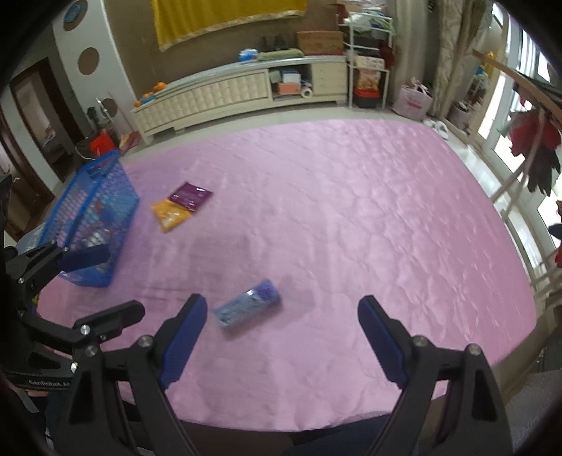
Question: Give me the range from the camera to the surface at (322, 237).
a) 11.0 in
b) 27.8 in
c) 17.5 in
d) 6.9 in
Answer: a

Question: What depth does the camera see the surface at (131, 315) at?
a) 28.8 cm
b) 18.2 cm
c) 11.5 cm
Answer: c

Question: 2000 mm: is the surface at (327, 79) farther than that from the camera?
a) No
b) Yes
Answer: a

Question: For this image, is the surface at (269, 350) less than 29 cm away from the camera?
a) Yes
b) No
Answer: a

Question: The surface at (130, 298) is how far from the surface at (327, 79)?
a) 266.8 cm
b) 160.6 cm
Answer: b

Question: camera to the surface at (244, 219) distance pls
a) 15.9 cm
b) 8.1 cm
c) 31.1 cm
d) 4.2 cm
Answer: c

